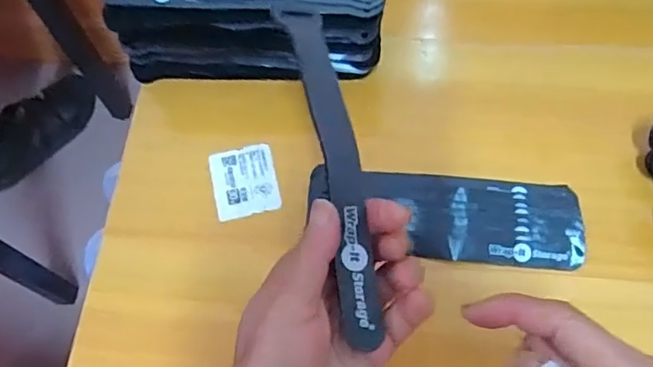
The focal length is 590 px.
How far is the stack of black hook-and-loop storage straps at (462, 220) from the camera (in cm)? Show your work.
Edges: (366, 194), (581, 212)
Real size: about 16.4 cm
Size in the image = sqrt((581 - 366)^2 + (212 - 194)^2) = 216 px
Distance = focal length * real size / size in the image = 590 * 16.4 / 216 = 44.8 cm
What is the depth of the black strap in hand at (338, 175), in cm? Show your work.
Edges: (295, 4), (371, 352)
Real size: about 17.7 cm
Size in the image = sqrt((371 - 295)^2 + (352 - 4)^2) = 356 px
Distance = focal length * real size / size in the image = 590 * 17.7 / 356 = 29.3 cm
